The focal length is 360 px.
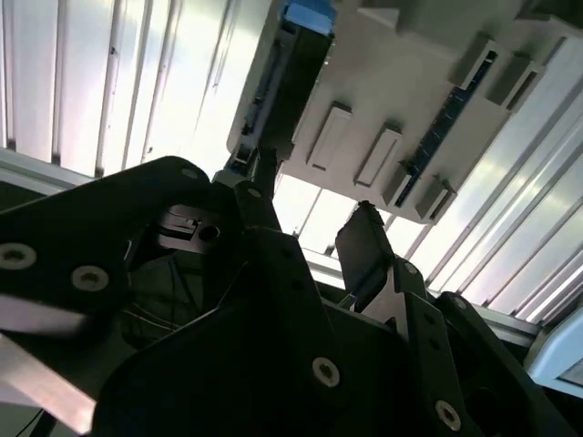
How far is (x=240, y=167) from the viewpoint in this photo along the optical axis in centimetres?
16.6

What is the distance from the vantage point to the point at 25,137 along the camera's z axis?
0.32m

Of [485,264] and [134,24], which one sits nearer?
[134,24]

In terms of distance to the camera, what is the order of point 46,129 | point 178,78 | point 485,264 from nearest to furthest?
point 178,78
point 46,129
point 485,264

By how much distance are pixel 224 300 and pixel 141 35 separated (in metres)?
0.27

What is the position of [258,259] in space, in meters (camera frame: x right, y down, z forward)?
(-0.007, 0.010, 0.084)

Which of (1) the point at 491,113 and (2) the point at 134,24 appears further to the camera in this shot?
(1) the point at 491,113

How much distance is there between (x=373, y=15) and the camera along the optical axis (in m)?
0.26

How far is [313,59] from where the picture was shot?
141mm

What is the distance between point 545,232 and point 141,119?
1.323 ft

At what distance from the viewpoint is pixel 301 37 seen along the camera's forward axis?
137 millimetres

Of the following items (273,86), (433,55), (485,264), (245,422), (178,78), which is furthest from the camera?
(485,264)

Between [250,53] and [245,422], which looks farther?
[250,53]

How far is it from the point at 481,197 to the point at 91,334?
35.9 cm

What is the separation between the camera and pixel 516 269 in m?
0.39

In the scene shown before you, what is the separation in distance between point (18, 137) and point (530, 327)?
1.912ft

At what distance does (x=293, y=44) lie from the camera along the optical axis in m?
0.14

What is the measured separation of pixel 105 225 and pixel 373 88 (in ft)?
0.85

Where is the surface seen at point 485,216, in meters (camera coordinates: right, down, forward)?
(0.193, -0.001, 0.354)

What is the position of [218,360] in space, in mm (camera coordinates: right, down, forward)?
(-13, 27, 66)

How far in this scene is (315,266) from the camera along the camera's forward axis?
0.39 metres

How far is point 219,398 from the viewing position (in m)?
0.06

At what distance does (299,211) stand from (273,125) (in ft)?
0.68
